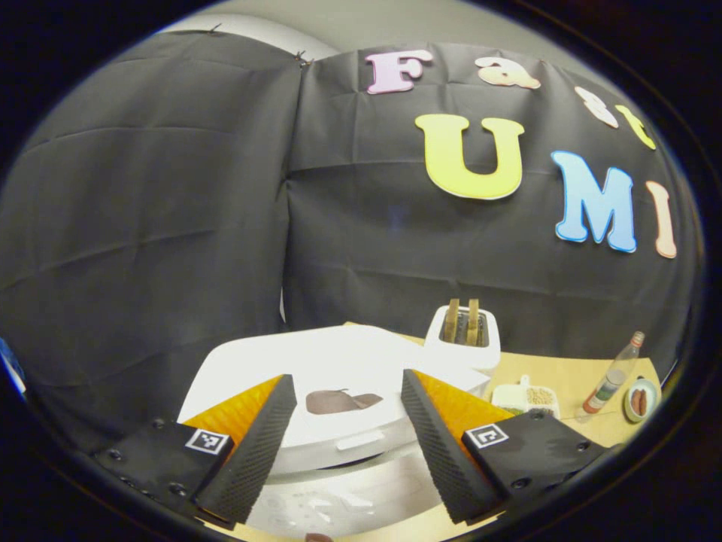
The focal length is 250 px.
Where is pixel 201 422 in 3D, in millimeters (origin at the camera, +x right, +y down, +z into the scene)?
(-71, 80, 71)

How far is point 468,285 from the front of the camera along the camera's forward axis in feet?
2.302

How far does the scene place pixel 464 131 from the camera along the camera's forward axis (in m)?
0.596

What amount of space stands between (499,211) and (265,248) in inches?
31.49

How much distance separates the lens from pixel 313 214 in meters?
0.853

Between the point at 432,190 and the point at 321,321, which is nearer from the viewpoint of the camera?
the point at 432,190

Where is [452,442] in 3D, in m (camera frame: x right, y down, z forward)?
(0.039, 0.077, 0.067)

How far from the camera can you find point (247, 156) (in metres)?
0.692

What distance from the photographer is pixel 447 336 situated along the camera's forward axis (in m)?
0.429

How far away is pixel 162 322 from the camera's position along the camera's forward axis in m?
0.547

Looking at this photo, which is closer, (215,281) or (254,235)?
(215,281)

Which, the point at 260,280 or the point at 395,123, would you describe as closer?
the point at 395,123

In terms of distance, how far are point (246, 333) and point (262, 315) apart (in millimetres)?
104

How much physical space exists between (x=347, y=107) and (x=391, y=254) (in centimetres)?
66.9

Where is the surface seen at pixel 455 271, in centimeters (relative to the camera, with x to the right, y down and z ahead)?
(29.5, 0.1, 70.9)

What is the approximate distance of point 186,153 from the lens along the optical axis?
20.36 inches

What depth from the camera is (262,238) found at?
81.1 cm

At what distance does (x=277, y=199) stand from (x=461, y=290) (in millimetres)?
746

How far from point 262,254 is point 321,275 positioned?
241 millimetres

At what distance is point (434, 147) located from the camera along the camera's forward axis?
64.7 centimetres

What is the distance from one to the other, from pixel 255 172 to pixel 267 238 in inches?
11.12
